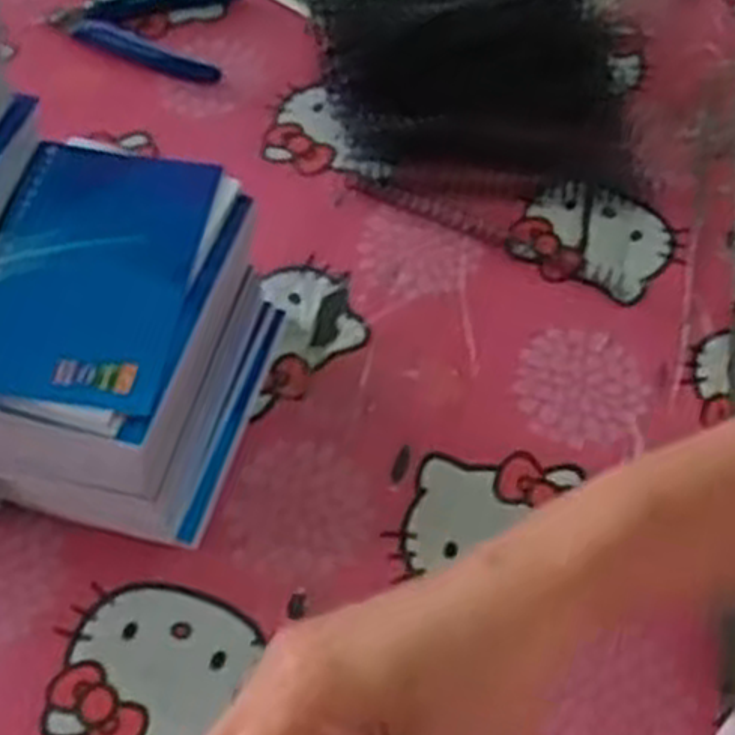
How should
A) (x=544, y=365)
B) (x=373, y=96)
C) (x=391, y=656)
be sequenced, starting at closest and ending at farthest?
(x=391, y=656), (x=544, y=365), (x=373, y=96)

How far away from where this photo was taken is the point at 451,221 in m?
0.62

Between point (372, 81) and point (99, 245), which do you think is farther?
point (372, 81)

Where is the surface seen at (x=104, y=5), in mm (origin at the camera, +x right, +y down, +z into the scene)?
(-159, -219, 719)

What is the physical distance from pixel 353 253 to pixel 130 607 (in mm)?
212

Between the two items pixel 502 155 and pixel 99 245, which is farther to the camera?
pixel 502 155

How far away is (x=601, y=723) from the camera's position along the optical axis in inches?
18.20

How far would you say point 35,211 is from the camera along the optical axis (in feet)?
1.62

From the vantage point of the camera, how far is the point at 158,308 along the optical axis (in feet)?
1.55

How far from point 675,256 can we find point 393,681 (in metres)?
0.36

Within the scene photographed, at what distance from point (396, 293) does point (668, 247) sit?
0.14m

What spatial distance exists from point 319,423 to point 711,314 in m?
0.20

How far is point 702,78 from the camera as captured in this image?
0.68 meters

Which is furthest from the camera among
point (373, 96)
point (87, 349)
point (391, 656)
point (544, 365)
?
point (373, 96)

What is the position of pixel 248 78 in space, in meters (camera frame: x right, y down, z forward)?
(-0.069, -0.167, 0.685)

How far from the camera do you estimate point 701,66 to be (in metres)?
0.69

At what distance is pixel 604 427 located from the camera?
21.48 inches

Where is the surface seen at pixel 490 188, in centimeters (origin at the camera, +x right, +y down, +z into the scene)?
(6.5, -9.5, 62.5)

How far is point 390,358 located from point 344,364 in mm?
22

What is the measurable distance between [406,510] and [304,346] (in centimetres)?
10.3

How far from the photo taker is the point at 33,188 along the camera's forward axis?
50.0 centimetres

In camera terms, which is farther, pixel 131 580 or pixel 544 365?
pixel 544 365

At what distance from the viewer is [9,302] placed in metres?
0.47
